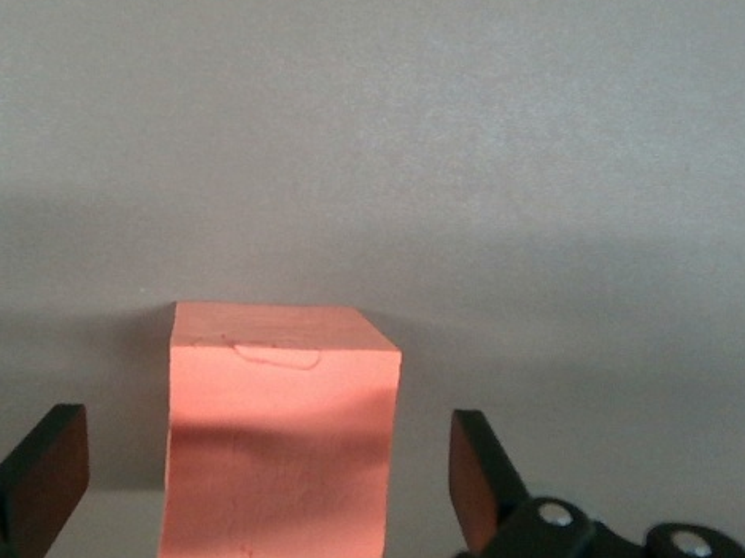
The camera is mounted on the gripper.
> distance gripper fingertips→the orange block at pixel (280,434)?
10 millimetres
